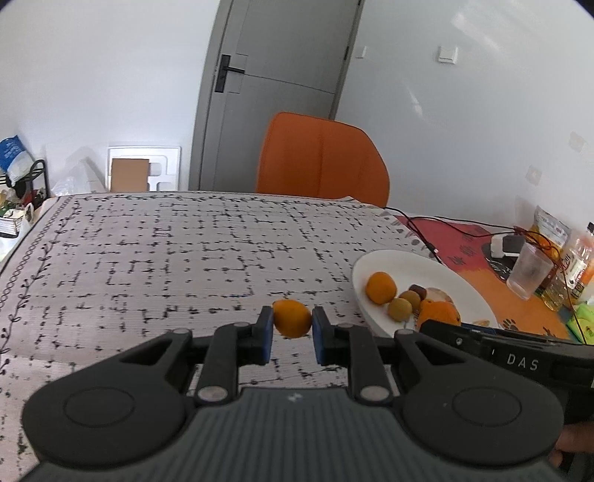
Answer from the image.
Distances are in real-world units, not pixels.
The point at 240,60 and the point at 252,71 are 0.10 meters apart.
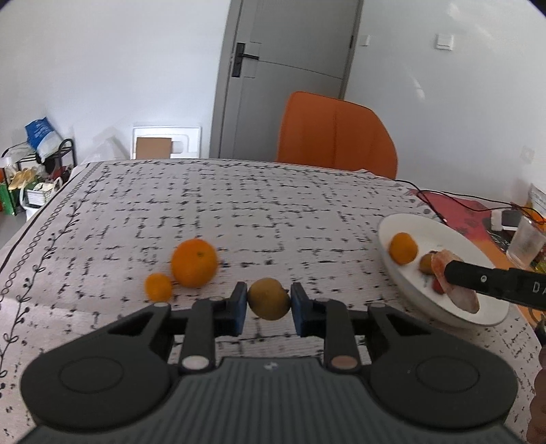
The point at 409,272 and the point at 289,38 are 1.63 meters apart.
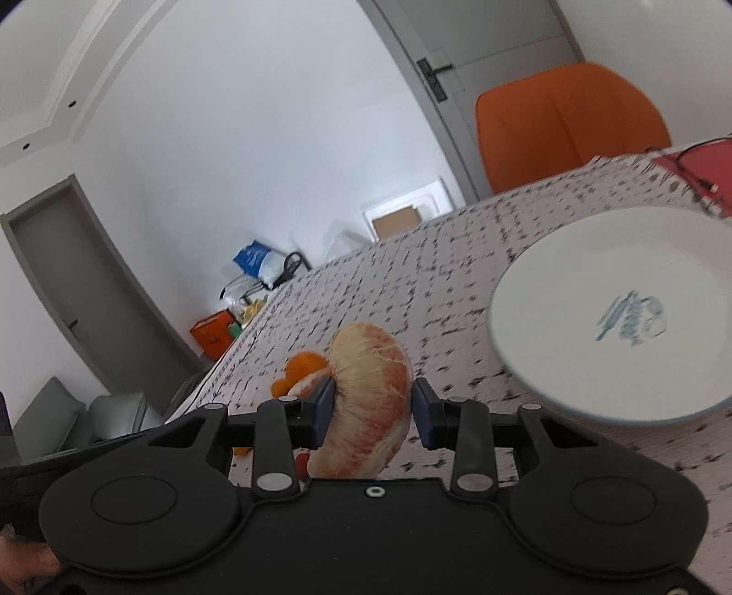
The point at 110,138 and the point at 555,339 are 2.92 meters apart.
